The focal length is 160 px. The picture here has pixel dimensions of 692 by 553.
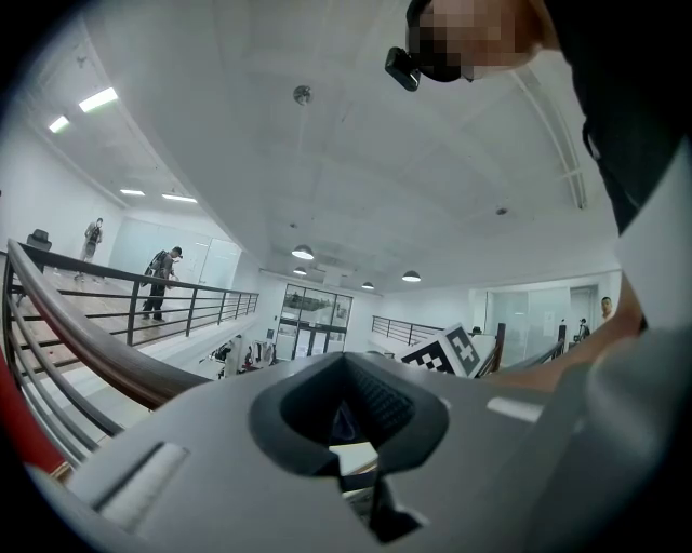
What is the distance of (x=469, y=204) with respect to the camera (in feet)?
8.164

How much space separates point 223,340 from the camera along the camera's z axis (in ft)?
9.250

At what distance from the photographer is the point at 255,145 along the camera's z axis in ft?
6.658

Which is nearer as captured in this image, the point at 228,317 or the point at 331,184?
the point at 331,184

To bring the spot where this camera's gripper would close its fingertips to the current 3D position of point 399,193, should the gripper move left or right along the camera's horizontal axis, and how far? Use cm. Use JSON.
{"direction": "right", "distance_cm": 100.8}

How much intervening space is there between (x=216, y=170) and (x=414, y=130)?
2.502m

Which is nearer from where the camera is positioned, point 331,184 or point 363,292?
point 331,184

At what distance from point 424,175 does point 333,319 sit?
6.679 meters

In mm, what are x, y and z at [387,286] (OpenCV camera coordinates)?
(1789, 484, 6644)

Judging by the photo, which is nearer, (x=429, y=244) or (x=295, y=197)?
(x=295, y=197)

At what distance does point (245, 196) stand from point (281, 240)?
3.079m

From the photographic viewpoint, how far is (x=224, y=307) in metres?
3.249

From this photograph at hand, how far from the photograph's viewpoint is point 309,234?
497.4 cm

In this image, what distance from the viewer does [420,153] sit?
1866mm

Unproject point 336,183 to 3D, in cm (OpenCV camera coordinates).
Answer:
(-14.2, -170.7, 278.4)

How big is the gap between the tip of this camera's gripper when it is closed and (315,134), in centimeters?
270.8

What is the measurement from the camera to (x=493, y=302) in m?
3.882

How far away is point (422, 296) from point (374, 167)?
15.143ft

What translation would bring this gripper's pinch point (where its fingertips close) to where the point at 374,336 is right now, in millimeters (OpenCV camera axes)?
(1366, 2754, 7020)

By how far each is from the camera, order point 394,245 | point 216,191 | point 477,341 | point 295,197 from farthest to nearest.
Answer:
1. point 394,245
2. point 295,197
3. point 477,341
4. point 216,191

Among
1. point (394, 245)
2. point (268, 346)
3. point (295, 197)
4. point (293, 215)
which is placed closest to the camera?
point (295, 197)

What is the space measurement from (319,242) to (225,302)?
130.56 inches

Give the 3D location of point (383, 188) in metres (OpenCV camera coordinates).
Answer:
(0.701, -1.573, 2.714)

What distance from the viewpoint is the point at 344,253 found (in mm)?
5920

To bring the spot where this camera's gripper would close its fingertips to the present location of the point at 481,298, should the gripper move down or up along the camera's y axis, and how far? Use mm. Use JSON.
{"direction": "down", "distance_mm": 636}

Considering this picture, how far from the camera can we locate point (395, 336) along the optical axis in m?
5.918

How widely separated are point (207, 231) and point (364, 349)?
7841 mm
